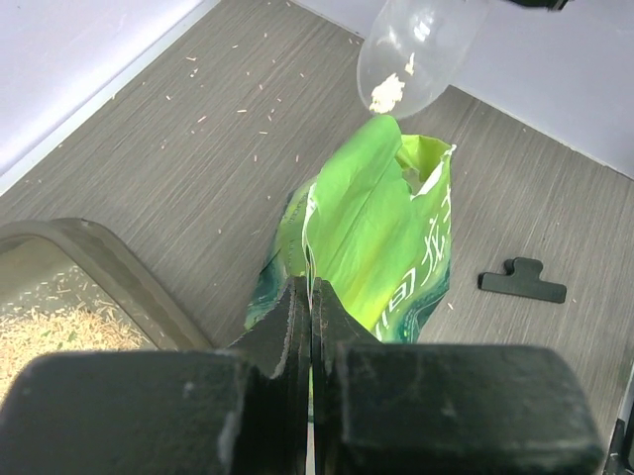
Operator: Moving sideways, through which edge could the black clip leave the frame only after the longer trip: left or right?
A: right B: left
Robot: B: left
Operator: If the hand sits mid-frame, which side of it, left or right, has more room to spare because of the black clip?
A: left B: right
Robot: A: left
